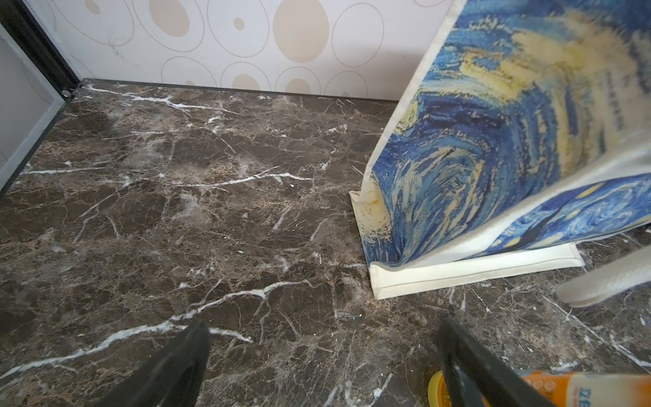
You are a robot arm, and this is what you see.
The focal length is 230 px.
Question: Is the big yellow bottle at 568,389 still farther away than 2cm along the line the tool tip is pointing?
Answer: No.

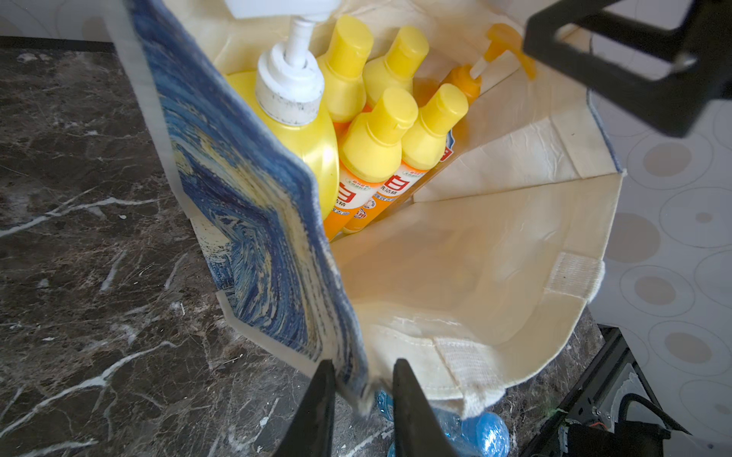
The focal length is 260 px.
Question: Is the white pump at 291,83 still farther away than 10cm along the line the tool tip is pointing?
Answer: No.

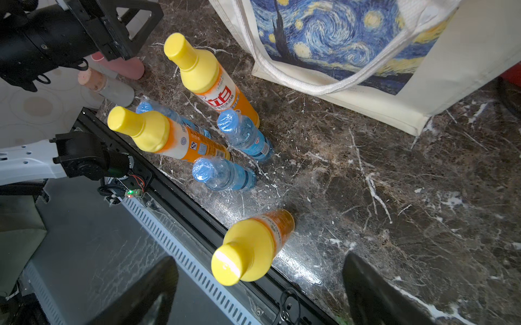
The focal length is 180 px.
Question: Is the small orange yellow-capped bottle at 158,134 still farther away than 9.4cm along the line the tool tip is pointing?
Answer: Yes.

